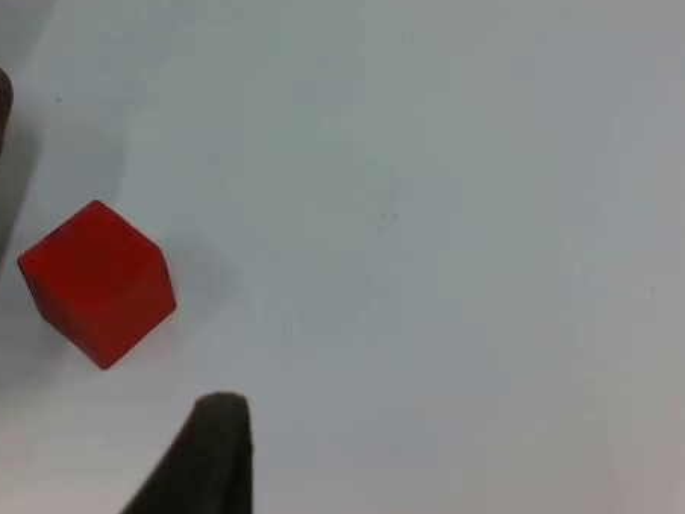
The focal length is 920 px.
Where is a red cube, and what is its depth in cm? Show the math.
Pixel: (99, 282)
Edges: (55, 231), (146, 334)
Span in the image = √((146 − 55)² + (334 − 231)²) = 137 px
Actual span ≈ 6.6 cm
Distance = focal length × actual span ÷ span in the image = 920 × 6.6 ÷ 137 = 44.3 cm
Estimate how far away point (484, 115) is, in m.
0.54
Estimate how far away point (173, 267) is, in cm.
47.6
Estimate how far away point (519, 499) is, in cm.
39.1
